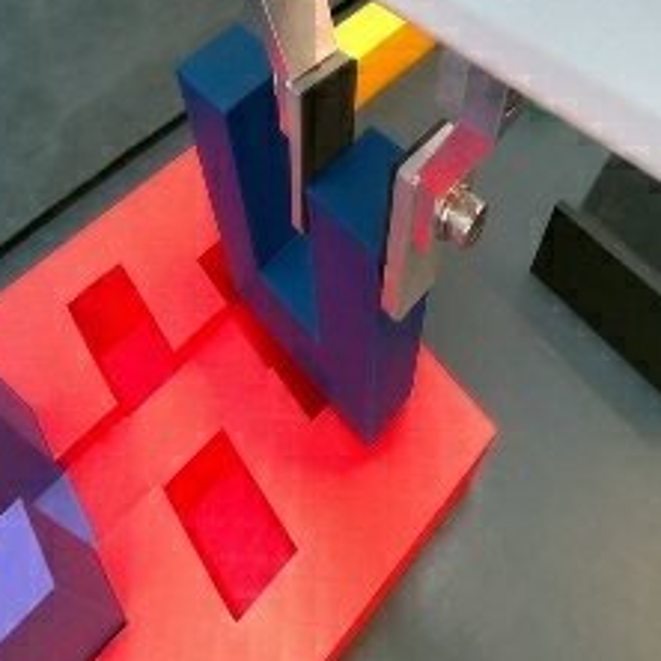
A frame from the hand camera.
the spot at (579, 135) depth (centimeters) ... 38.1
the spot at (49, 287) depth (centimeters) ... 26.6
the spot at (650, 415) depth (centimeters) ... 28.0
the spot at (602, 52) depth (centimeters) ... 6.1
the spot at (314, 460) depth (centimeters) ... 21.9
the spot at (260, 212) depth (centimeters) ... 19.7
